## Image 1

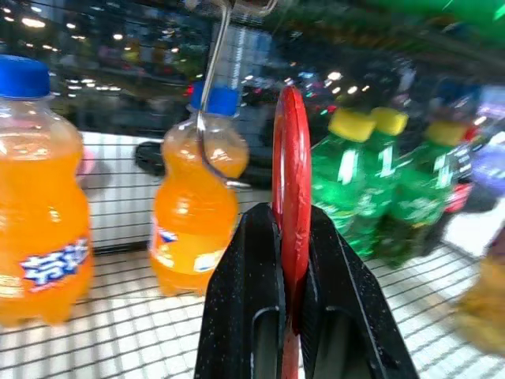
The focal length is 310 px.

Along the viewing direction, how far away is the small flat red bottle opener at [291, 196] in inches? 2.5
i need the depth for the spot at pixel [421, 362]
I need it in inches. 9.5
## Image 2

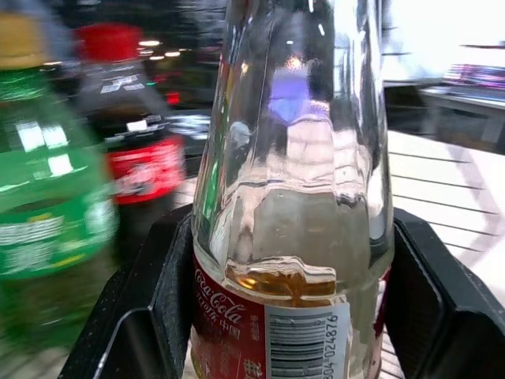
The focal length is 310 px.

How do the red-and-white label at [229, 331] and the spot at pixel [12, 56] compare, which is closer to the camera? red-and-white label at [229, 331]
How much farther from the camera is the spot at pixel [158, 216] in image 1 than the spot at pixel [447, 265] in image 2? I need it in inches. 6.1
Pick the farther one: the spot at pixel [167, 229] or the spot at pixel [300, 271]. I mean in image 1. spot at pixel [167, 229]
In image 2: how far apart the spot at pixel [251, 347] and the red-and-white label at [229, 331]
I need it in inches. 0.2
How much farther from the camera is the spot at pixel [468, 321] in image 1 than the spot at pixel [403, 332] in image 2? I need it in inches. 8.7
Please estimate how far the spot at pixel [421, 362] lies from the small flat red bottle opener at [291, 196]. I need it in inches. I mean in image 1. 10.0
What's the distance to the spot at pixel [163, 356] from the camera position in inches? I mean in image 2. 2.4
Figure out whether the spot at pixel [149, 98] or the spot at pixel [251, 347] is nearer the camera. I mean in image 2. spot at pixel [251, 347]
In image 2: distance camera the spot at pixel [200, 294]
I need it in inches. 2.7
